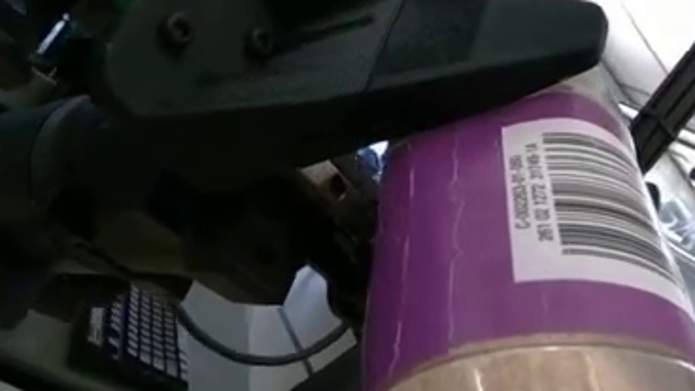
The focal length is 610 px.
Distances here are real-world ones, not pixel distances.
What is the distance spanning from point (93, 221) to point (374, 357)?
13.0 centimetres

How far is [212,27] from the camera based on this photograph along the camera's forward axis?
0.395ft

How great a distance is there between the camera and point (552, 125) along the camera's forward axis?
94mm

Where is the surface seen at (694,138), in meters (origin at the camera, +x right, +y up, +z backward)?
(2.368, 0.403, -3.903)

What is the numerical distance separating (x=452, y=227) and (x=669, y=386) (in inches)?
1.39

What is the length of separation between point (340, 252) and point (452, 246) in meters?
0.09

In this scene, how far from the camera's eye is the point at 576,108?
0.320ft

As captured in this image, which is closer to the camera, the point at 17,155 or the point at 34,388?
the point at 17,155

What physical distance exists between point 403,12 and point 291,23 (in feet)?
0.08

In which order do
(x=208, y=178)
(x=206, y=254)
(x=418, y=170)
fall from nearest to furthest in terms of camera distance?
(x=418, y=170) → (x=208, y=178) → (x=206, y=254)

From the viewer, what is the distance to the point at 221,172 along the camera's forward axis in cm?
12.3

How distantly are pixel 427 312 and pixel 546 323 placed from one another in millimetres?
16

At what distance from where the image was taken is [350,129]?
11.0cm

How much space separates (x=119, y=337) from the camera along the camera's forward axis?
0.80 m

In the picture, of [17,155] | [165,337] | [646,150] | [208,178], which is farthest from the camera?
[165,337]

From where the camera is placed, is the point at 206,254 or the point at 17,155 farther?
the point at 17,155

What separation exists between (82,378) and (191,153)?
723 millimetres

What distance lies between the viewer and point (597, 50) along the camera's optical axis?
0.10 m

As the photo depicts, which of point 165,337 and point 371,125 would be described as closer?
point 371,125

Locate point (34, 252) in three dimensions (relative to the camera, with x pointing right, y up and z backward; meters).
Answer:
(-0.100, -0.019, -0.218)

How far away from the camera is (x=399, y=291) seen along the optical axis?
0.08 m

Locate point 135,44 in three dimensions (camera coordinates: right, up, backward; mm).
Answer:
(-35, 25, -113)

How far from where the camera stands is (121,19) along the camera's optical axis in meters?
0.11
